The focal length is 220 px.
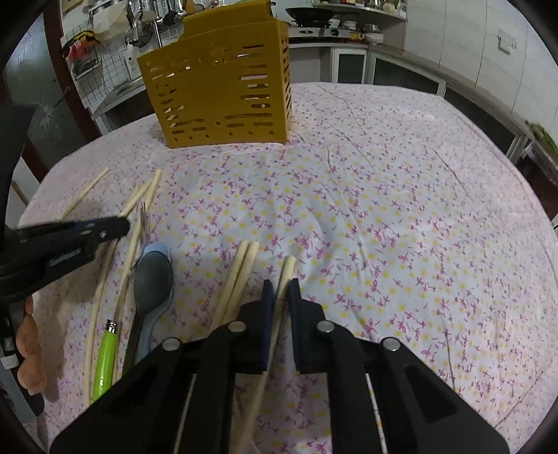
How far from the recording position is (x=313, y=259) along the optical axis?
135 mm

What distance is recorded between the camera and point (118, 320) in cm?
11.5

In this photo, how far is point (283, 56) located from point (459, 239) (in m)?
0.220

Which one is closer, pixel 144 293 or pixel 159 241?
pixel 144 293

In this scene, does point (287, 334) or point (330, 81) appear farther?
point (330, 81)

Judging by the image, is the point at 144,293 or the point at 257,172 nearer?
the point at 144,293

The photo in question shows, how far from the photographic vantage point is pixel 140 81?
668 millimetres

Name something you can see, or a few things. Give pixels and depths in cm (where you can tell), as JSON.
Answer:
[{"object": "green-handled utensil", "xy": [104, 356]}, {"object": "yellow slotted utensil holder", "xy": [223, 94], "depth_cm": 17.4}, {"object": "grey-blue spoon", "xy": [153, 275], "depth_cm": 12.4}]

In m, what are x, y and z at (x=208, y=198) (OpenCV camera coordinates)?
(-0.059, -0.026, 0.172)

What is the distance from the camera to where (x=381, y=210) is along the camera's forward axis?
152 millimetres

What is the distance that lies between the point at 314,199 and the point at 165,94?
0.193 metres

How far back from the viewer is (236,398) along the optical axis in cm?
8.9

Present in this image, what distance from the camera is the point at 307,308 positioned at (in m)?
0.085

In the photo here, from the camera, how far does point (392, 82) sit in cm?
96.5

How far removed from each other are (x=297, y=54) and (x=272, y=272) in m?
1.171

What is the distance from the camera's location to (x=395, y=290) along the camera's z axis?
11.7cm

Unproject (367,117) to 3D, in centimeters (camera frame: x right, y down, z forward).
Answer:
(11.5, -14.7, 23.8)

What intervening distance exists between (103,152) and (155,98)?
19.9cm
